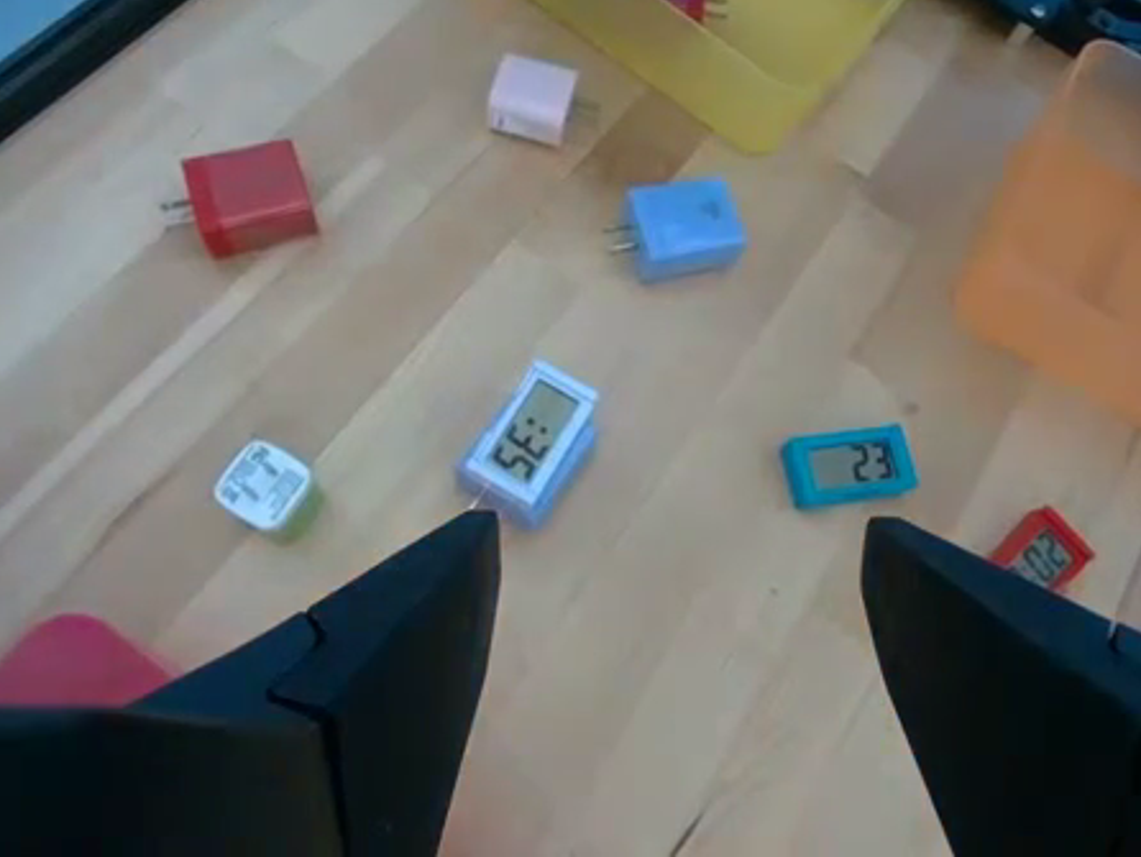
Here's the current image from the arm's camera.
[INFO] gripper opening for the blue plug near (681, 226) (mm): 61
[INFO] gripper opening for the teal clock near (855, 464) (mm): 36
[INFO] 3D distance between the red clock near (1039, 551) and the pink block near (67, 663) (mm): 436
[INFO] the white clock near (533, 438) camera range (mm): 374
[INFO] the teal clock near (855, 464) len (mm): 66
